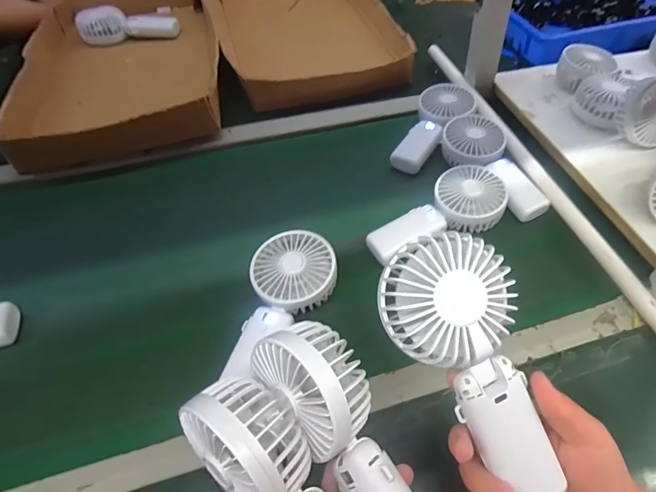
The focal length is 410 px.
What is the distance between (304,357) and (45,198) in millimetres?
534

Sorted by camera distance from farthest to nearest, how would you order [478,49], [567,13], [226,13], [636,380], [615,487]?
[226,13], [567,13], [478,49], [636,380], [615,487]

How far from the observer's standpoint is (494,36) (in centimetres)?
57.9

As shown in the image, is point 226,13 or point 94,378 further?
point 226,13

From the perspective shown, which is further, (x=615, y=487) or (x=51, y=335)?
(x=51, y=335)

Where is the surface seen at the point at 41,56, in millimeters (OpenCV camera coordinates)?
(-478, -323, 773)

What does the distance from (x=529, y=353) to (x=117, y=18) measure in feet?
3.036

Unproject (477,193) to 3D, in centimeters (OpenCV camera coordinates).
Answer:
(18.1, -6.3, 47.4)

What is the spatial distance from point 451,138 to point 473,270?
349 millimetres

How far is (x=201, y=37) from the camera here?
0.814 metres

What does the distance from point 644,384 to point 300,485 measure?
0.319 meters

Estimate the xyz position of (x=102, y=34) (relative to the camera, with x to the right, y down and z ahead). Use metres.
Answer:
(-0.413, -0.396, 0.833)

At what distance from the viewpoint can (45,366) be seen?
49.4 centimetres

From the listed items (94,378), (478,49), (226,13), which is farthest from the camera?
(226,13)

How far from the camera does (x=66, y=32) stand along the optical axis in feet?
2.861

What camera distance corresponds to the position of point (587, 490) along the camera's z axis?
0.245 meters

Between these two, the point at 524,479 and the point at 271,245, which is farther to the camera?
the point at 271,245

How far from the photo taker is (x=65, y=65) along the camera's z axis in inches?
31.22

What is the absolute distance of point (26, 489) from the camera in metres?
0.369

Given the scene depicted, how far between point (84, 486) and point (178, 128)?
0.442 meters

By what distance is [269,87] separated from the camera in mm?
647

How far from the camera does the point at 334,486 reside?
28.4cm

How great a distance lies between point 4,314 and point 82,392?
12.4 cm
